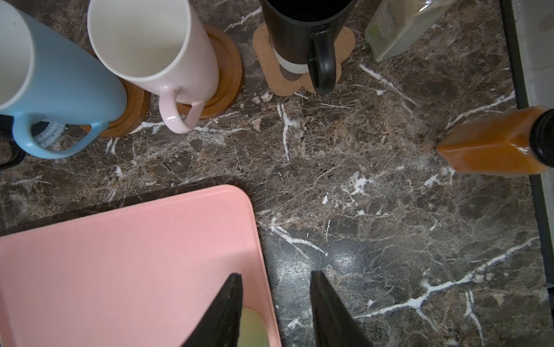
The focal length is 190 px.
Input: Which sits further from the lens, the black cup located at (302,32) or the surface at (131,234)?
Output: The surface at (131,234).
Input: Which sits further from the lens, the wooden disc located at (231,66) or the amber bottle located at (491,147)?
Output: The wooden disc.
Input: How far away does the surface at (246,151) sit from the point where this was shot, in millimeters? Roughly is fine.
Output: 257 mm.
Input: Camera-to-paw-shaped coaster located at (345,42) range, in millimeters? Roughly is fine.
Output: 243 mm.
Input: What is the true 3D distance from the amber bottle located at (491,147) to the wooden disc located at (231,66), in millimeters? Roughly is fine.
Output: 284 mm.
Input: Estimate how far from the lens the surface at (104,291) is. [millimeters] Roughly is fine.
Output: 269 mm.
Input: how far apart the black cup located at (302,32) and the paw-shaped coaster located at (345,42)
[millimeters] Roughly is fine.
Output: 121 mm.
